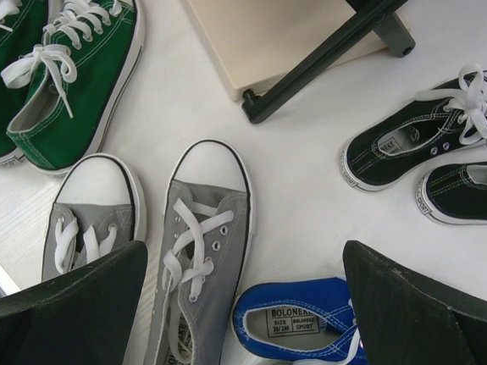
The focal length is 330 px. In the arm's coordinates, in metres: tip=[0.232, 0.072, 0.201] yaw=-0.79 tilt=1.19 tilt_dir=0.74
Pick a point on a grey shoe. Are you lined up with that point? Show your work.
Grey shoe: at (210, 209)
Spot straight below the gripper: (227, 281)
Gap right in the picture ≈ -0.017 m
Gap up in the picture ≈ 0.063 m
Picture right, in the arm's axes = (cos(yaw), sin(yaw)) = (cos(-0.79), sin(-0.79)) = (0.704, -0.710)
Picture up, in the arm's axes = (-sin(yaw), cos(yaw)) = (0.710, 0.704)
Move = gap right × picture right + gap up × picture up = -0.017 × (0.704, -0.710) + 0.063 × (0.710, 0.704) = (0.033, 0.056) m
Goal = tip + move = (0.232, 0.072) + (0.033, 0.056) = (0.265, 0.128) m
Length of the move = √(0.033² + 0.056²) = 0.065 m
Lined up (within 0.02 m)? 0.065 ≥ 0.02, so no
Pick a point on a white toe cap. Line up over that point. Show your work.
White toe cap: at (210, 163)
Spot straight below the gripper: (227, 281)
Gap right in the picture ≈ -0.020 m
Gap up in the picture ≈ 0.111 m
Picture right, in the arm's axes = (cos(yaw), sin(yaw)) = (cos(-0.79), sin(-0.79)) = (0.704, -0.710)
Picture up, in the arm's axes = (-sin(yaw), cos(yaw)) = (0.710, 0.704)
Move = gap right × picture right + gap up × picture up = -0.020 × (0.704, -0.710) + 0.111 × (0.710, 0.704) = (0.065, 0.092) m
Goal = tip + move = (0.232, 0.072) + (0.065, 0.092) = (0.297, 0.164) m
Length of the move = √(0.065² + 0.092²) = 0.113 m
Lined up to begin with (within 0.02 m)? 0.113 ≥ 0.02, so no
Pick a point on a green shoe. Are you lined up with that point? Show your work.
Green shoe: at (78, 74)
Spot straight below the gripper: (227, 281)
Gap right in the picture ≈ -0.149 m
Gap up in the picture ≈ 0.192 m
Picture right, in the arm's axes = (cos(yaw), sin(yaw)) = (cos(-0.79), sin(-0.79)) = (0.704, -0.710)
Picture up, in the arm's axes = (-sin(yaw), cos(yaw)) = (0.710, 0.704)
Move = gap right × picture right + gap up × picture up = -0.149 × (0.704, -0.710) + 0.192 × (0.710, 0.704) = (0.031, 0.241) m
Goal = tip + move = (0.232, 0.072) + (0.031, 0.241) = (0.263, 0.313) m
Length of the move = √(0.031² + 0.241²) = 0.243 m
Lined up (within 0.02 m)? 0.243 ≥ 0.02, so no
